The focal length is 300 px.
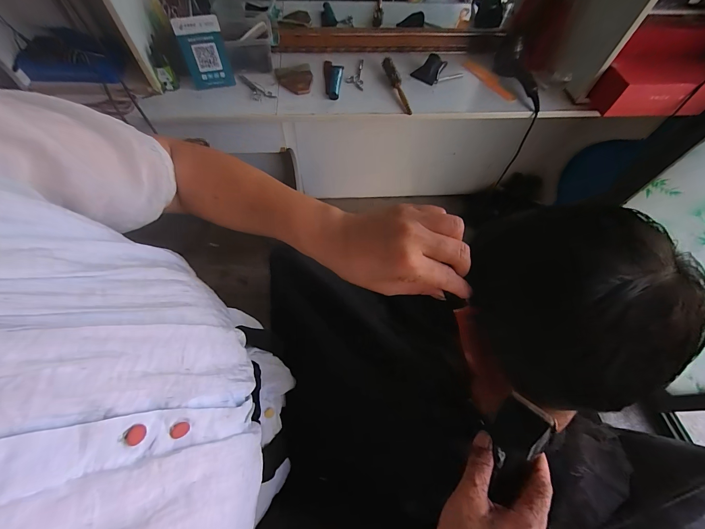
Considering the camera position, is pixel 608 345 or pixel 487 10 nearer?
pixel 608 345

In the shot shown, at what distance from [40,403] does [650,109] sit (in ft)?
4.479

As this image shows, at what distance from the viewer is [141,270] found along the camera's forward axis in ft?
0.695

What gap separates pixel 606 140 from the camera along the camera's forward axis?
115.7 cm

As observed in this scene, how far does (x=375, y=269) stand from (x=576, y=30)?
118.0cm

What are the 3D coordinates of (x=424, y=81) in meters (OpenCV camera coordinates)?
(0.237, -0.603, 0.975)

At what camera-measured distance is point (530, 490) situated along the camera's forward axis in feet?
0.790

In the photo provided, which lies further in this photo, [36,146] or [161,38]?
[161,38]

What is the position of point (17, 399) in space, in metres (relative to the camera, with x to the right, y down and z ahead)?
(-0.148, 0.060, 0.130)

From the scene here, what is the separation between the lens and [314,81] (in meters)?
0.936

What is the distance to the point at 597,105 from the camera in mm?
901

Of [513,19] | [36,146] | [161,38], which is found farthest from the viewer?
[513,19]

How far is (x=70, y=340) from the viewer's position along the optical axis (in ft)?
0.493

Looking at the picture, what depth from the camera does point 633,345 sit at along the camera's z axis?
7.93 inches

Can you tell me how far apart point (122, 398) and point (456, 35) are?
134.9 centimetres

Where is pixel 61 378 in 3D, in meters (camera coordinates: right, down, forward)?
(-0.141, 0.055, 0.143)

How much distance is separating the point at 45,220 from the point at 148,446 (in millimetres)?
145

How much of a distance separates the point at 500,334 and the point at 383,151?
893mm

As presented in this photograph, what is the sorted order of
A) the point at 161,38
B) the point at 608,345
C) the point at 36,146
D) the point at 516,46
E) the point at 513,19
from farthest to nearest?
the point at 513,19 → the point at 516,46 → the point at 161,38 → the point at 608,345 → the point at 36,146

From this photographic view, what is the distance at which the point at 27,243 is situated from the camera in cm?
16.1

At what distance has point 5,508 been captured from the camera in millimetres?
118

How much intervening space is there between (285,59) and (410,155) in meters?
0.540
